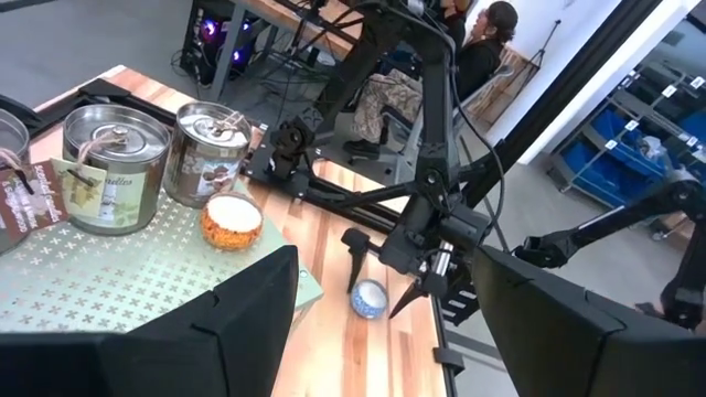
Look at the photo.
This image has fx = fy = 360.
Q1. From the gripper camera's point of view, where exactly is the orange-rimmed candle? Please answer with x, y, z in centimetres using the axes x right, y down, z forward.
A1. (-12.9, 1.9, 37.1)

